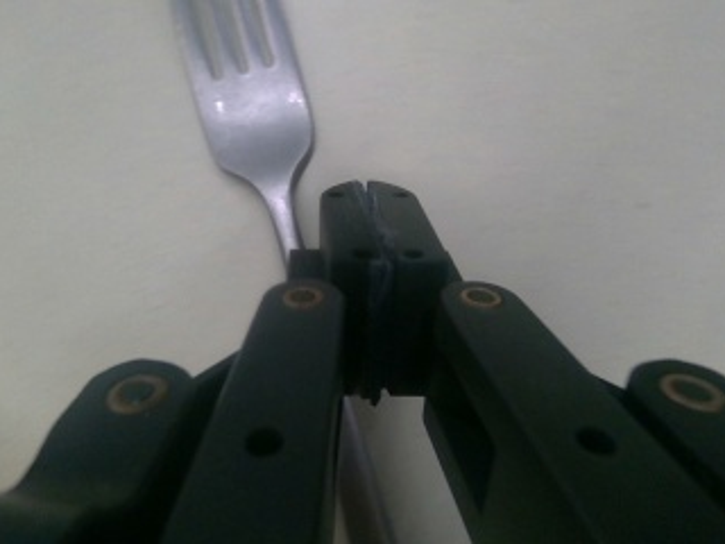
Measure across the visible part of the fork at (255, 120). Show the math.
Actual size ≈ 2.3 cm
Endpoints: (206, 135), (308, 106)
Apparent size = √((308 - 206)² + (135 - 106)²) = 106 px
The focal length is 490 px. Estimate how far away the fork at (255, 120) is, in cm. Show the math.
Distance = focal length · actual size / apparent size = 490 · 2.3 / 106 = 10.6 cm
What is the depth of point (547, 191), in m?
0.11
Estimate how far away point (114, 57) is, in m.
0.10
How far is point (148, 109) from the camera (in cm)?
10.5
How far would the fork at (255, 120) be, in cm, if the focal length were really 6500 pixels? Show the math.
Distance = focal length · actual size / apparent size = 6500 · 2.3 / 106 = 141.0 cm
